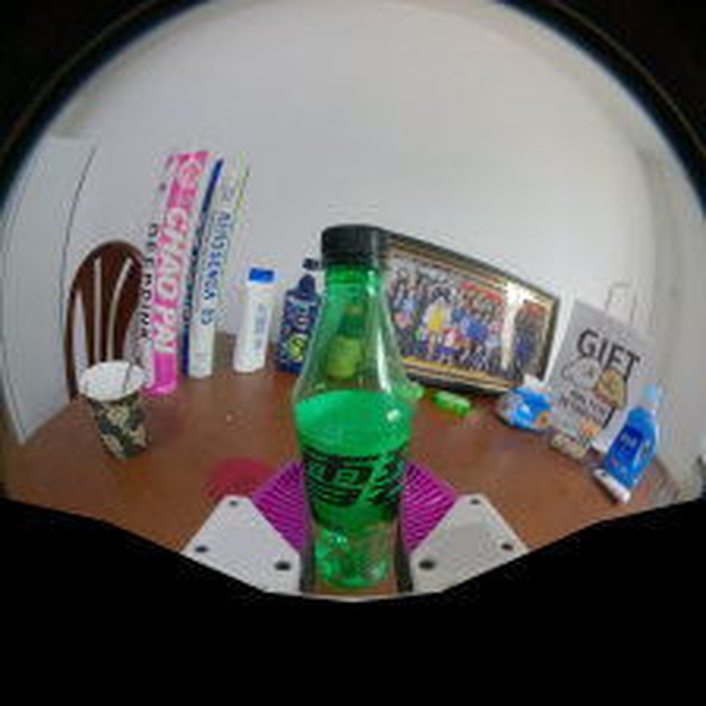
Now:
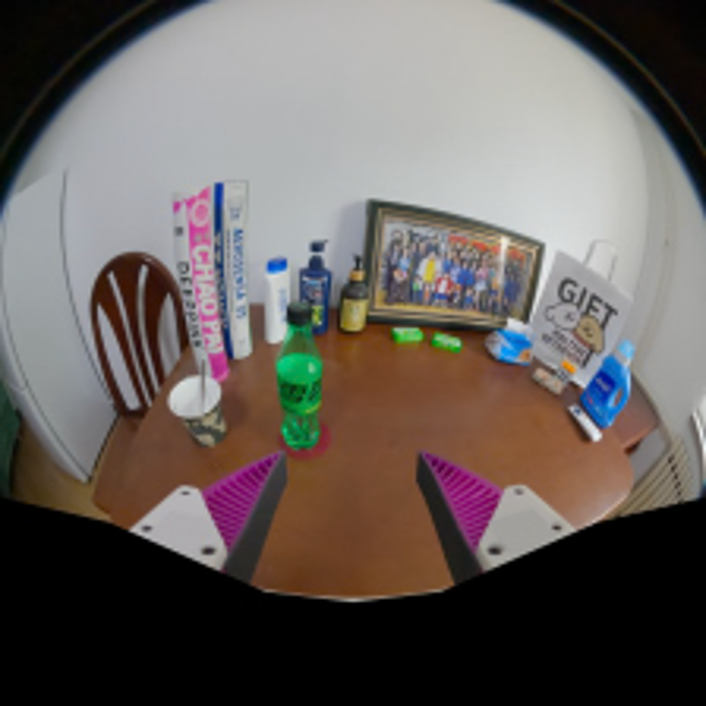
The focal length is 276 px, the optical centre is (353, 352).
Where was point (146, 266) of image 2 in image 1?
[130, 259]
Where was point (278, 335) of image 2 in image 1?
[248, 363]
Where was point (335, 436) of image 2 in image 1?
hidden
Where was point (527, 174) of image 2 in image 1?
[542, 224]
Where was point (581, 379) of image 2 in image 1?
[602, 444]
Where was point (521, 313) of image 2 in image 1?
[535, 374]
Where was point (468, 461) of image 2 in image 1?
hidden
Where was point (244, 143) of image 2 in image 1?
[258, 154]
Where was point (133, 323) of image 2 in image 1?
[104, 319]
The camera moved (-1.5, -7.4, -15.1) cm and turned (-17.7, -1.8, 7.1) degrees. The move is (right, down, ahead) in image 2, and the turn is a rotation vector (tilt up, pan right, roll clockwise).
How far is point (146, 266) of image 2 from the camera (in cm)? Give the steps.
Match in image 1: (130, 259)
Lens distortion: too large to triangulate
Depth by eye ~ 60.9 cm
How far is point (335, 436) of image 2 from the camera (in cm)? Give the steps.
Match in image 1: hidden, so can't triangulate
Depth by eye ~ 47.0 cm
